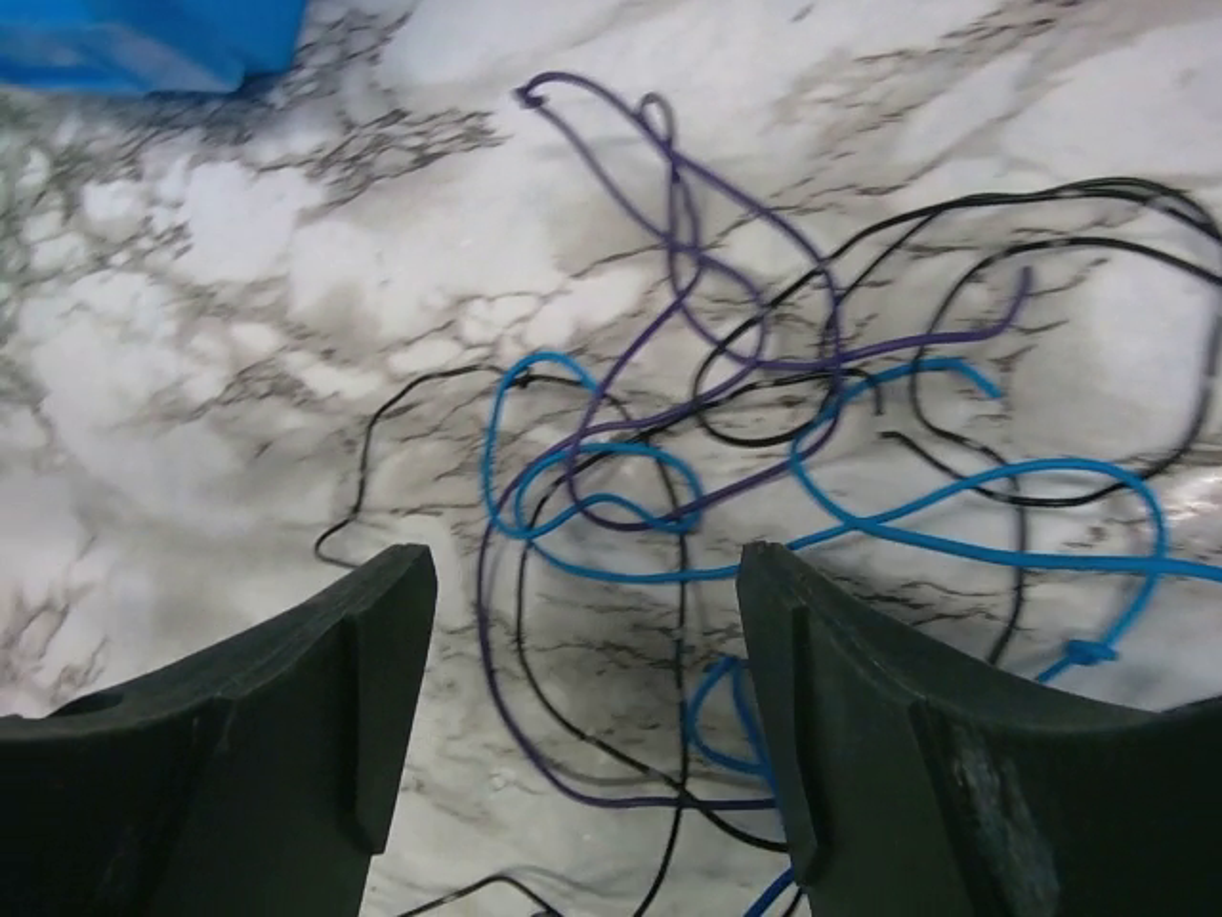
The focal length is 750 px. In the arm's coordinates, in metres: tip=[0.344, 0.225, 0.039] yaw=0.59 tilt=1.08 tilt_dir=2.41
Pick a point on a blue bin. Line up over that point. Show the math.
Blue bin: at (83, 46)
Where the gripper would land: (634, 563)
Error right in the image ≈ -0.141 m
Error up in the image ≈ 0.142 m
Image right, in the arm's axes = (cos(yaw), sin(yaw)) = (cos(0.59), sin(0.59)) = (0.831, 0.556)
Image up, in the arm's axes = (-sin(yaw), cos(yaw)) = (-0.556, 0.831)
Move = error right · image right + error up · image up = -0.141 · (0.831, 0.556) + 0.142 · (-0.556, 0.831) = (-0.196, 0.040) m
New position = tip + move = (0.344, 0.225) + (-0.196, 0.040) = (0.148, 0.265) m
Distance to move = √((-0.196)² + 0.040²) = 0.200 m
Lined up to begin with (within 0.02 m)? 0.200 ≥ 0.02, so no
